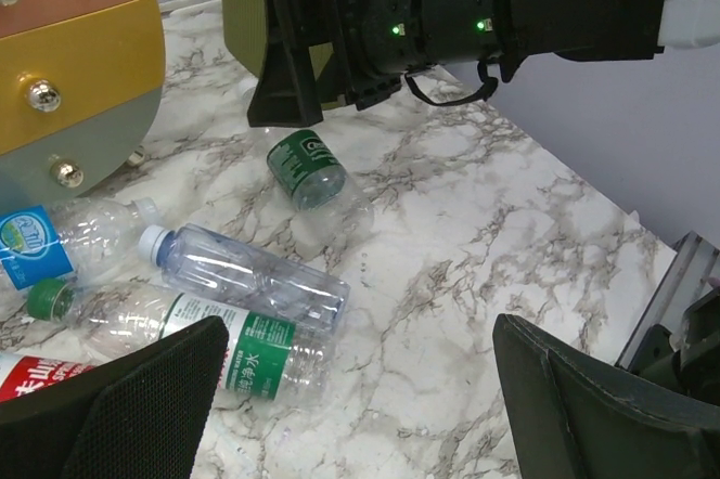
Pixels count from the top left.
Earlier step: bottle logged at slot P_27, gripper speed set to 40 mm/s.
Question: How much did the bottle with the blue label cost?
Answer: The photo doesn't show the price, so I can't tell.

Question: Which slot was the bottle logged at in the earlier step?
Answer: The bottle was logged at slot P_27.

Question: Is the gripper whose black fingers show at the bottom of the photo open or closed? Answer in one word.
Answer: Open

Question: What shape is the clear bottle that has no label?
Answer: Long and roughly cylindrical

Question: So is the pale cap at x=151, y=244 left of the fingers, or right of them? Answer in a sentence.
Answer: In the photo, the pale cap at x=151, y=244 is found to the left of the gripper.

